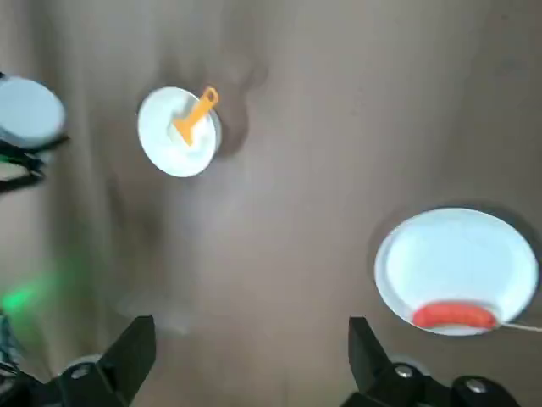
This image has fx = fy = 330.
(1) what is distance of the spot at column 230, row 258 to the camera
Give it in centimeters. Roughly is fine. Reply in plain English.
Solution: 54 centimetres, roughly.
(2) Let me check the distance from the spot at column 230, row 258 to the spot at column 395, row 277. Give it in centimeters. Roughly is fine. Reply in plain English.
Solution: ~25 centimetres
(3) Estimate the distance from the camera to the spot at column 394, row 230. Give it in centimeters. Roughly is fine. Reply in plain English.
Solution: Looks like 43 centimetres.
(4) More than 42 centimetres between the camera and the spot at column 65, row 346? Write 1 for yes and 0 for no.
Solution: 1
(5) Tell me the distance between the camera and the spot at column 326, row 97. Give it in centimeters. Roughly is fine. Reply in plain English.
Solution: 41 centimetres.
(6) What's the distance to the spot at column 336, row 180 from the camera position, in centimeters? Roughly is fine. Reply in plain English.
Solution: Maybe 44 centimetres.
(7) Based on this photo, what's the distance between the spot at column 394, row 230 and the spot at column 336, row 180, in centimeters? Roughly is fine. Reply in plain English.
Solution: Straight line: 10 centimetres.
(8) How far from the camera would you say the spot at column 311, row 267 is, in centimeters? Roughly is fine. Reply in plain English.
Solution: It's 50 centimetres away.
